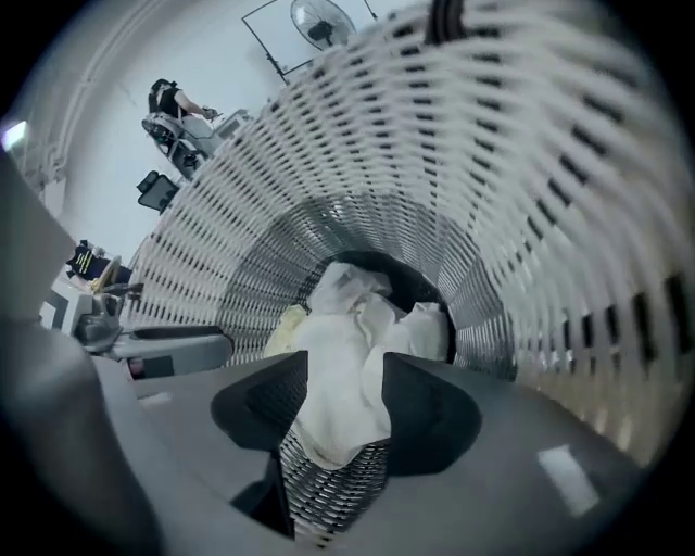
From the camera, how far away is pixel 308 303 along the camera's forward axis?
1.108 ft

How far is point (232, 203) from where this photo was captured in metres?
0.21

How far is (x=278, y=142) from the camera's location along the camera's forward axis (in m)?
0.17

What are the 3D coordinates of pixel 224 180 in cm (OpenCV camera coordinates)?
(-17.2, -13.1, 18.4)

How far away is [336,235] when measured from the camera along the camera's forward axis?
307 millimetres

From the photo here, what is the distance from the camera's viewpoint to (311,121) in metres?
0.13

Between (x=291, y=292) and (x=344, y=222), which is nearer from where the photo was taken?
(x=344, y=222)

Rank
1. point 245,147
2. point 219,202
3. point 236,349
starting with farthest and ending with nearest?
point 236,349, point 219,202, point 245,147

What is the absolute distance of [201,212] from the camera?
182mm

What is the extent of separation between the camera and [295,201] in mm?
249

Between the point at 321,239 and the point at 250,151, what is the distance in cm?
19.6

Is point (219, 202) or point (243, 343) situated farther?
point (243, 343)

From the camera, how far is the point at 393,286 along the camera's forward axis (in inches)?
12.57

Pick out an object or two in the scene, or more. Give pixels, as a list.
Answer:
- clothes [349,369]

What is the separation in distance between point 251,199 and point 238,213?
0.099ft

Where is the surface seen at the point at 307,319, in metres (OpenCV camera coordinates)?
(-0.068, 0.084, 0.285)

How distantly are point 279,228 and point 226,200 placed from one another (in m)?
0.10

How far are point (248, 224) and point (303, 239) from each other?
10.6 centimetres
